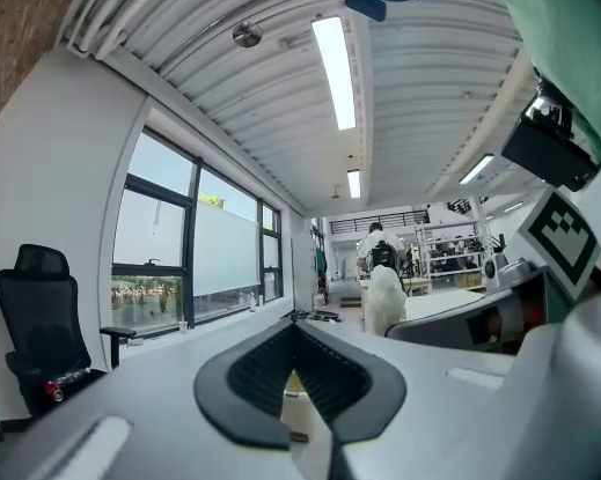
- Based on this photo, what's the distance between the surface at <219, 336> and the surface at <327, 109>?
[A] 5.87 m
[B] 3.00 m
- B
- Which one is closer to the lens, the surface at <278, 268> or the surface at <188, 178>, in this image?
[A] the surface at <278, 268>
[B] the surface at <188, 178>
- B
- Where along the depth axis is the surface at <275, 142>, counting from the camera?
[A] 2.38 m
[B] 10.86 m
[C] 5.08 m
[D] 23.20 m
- A
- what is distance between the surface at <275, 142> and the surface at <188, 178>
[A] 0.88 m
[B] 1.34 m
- B
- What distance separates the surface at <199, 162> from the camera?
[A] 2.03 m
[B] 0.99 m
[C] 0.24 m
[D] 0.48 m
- A
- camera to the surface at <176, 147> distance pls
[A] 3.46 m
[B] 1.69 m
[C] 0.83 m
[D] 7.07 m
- B
